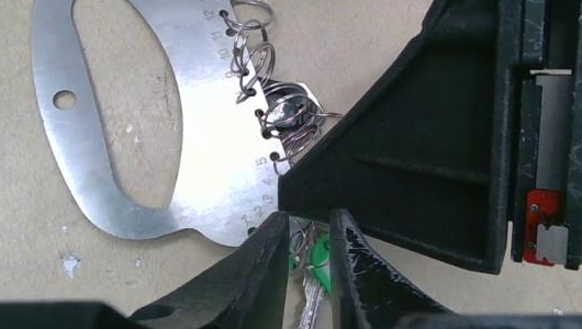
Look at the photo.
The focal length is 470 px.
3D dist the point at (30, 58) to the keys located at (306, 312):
5.7 inches
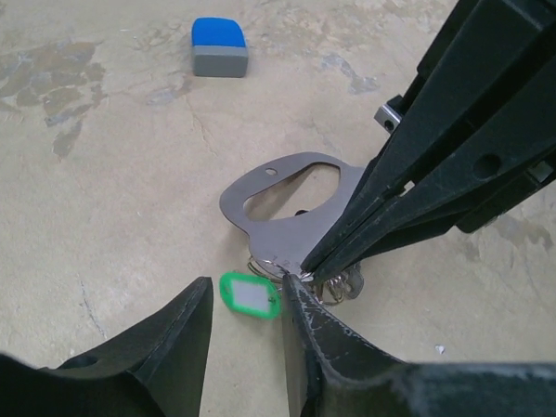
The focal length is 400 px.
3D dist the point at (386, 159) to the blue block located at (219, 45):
8.4 inches
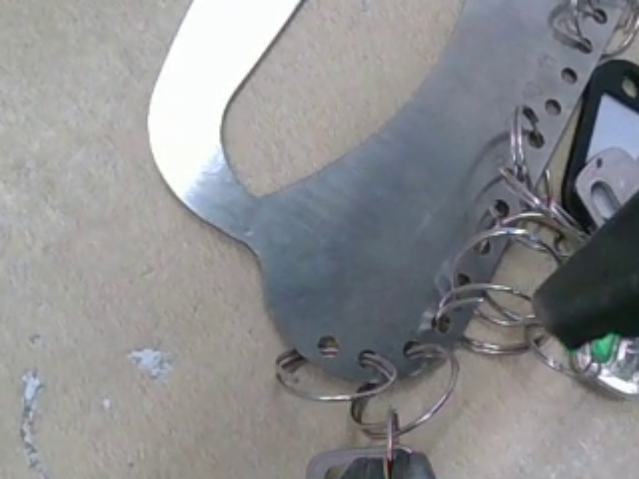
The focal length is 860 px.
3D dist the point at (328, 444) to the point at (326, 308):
1.1 inches
